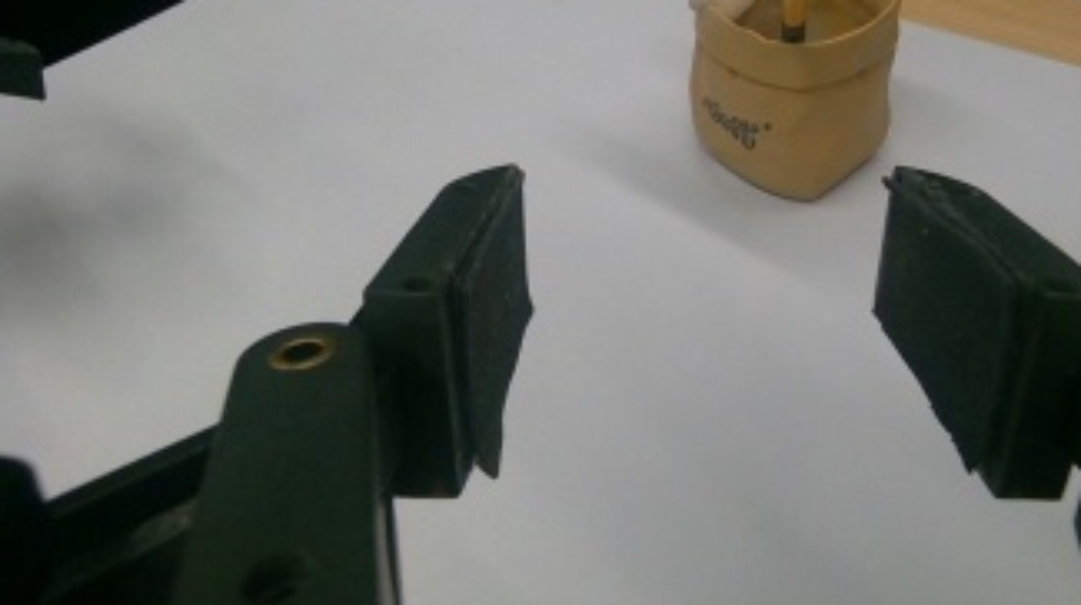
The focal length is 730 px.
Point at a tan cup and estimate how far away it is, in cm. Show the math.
Pixel: (786, 98)
Opposite edges: (692, 63), (887, 80)
Apparent span = √((887 - 692)² + (80 - 63)²) = 196 px
True span ≈ 7.5 cm
Depth = focal length · true span / apparent span = 730 · 7.5 / 196 = 27.9 cm
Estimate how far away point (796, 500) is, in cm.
21.5
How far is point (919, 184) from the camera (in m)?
0.098
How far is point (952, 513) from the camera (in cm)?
20.7
